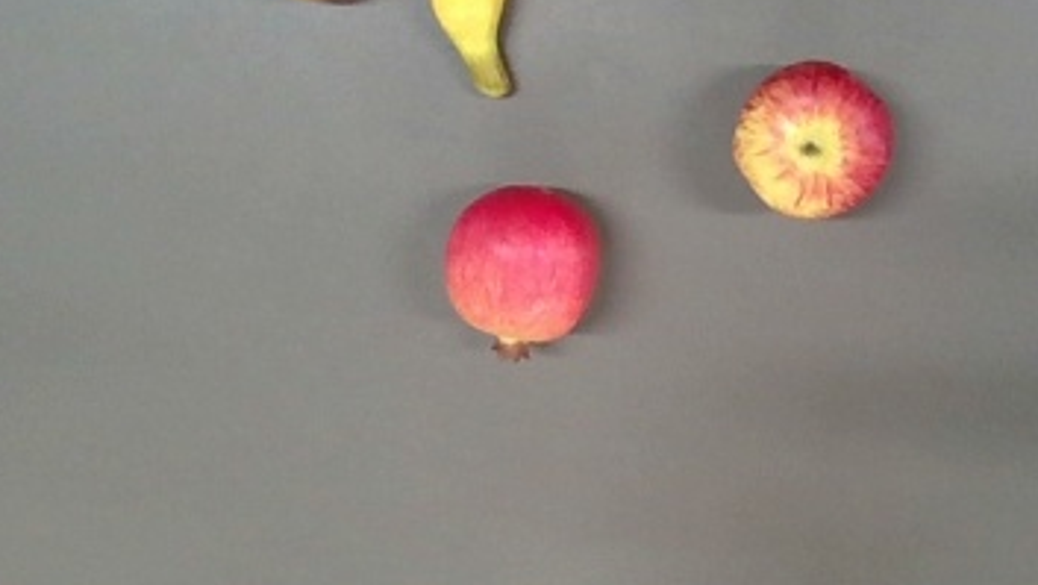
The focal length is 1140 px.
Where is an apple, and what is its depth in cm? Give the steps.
Position in the image: (810, 148)
Edges: (759, 87), (867, 195)
Apparent size = sqrt((867 - 759)**2 + (195 - 87)**2) = 153 px
Actual size ~ 7.1 cm
Depth = focal length * actual size / apparent size = 1140 * 7.1 / 153 = 52.9 cm
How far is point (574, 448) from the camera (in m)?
0.632
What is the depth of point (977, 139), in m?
0.579
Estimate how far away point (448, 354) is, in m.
0.625
